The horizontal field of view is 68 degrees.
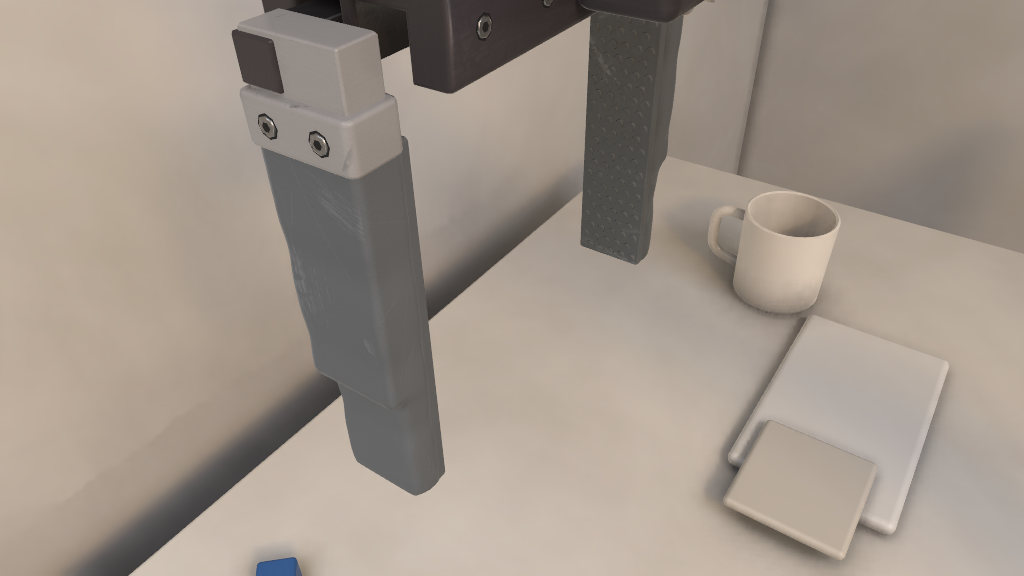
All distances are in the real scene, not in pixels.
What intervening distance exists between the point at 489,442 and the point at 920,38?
5.127ft

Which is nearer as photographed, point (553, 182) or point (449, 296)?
point (449, 296)

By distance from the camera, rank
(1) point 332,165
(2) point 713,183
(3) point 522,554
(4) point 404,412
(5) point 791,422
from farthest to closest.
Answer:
(2) point 713,183 > (5) point 791,422 > (3) point 522,554 > (4) point 404,412 > (1) point 332,165

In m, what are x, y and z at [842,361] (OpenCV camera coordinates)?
(0.305, 0.068, 0.696)

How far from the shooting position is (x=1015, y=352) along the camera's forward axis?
2.360 ft

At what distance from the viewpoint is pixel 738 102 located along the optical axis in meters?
1.907

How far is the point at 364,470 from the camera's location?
24.53 inches

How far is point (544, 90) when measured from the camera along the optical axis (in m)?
1.092

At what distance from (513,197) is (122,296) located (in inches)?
23.88

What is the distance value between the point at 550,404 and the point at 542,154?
0.565 meters

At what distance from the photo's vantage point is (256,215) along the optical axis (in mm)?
723

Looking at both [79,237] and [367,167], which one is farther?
[79,237]

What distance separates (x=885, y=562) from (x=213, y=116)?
0.639 m

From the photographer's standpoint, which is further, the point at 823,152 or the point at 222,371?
the point at 823,152

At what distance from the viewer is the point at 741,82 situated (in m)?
1.871

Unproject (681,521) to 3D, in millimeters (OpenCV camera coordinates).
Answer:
(130, 179, 578)

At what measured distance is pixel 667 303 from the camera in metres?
0.789

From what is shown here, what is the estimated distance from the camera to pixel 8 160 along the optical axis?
52.2 centimetres

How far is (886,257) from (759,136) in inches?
49.72

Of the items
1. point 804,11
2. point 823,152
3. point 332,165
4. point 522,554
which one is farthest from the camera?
point 823,152

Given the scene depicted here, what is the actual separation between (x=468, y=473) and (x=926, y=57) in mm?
1603

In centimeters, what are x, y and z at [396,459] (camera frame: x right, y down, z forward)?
(-2.9, 4.2, 18.6)

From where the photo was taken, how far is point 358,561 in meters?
0.557
